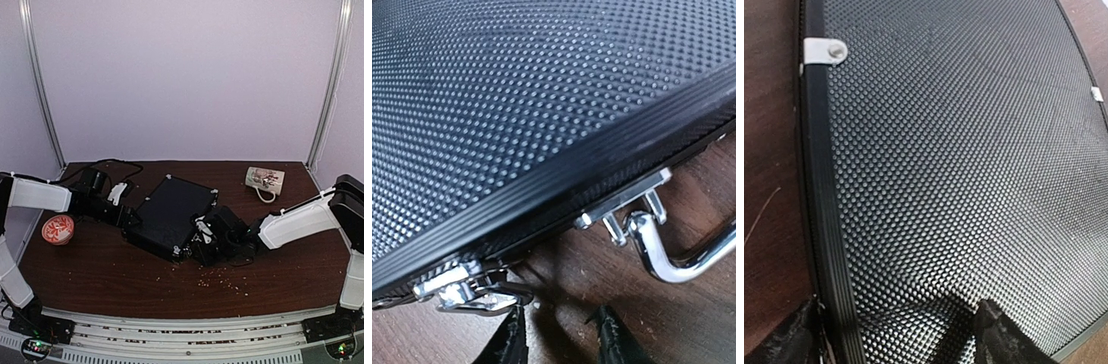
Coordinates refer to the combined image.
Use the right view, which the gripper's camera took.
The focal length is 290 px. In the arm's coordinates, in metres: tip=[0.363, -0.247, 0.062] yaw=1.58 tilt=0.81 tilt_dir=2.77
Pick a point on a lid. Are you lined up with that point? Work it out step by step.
Lid: at (955, 140)
Where the gripper would land, going straight down: (860, 296)
Gap right in the picture ≈ 0.023 m
Gap up in the picture ≈ 0.067 m
Picture right, in the arm's axes = (cos(yaw), sin(yaw)) = (cos(1.58), sin(1.58)) = (-0.009, 1.000)
Picture up, in the arm's axes = (-sin(yaw), cos(yaw)) = (-1.000, -0.009)
Move = gap right * picture right + gap up * picture up = 0.023 * (-0.009, 1.000) + 0.067 * (-1.000, -0.009) = (-0.067, 0.022) m
Target = tip + move = (0.363, -0.247) + (-0.067, 0.022) = (0.296, -0.225) m
Distance to move = sqrt((-0.067)^2 + 0.022^2) = 0.071 m
Lined up (within 0.02 m)? 0.071 >= 0.02, so no
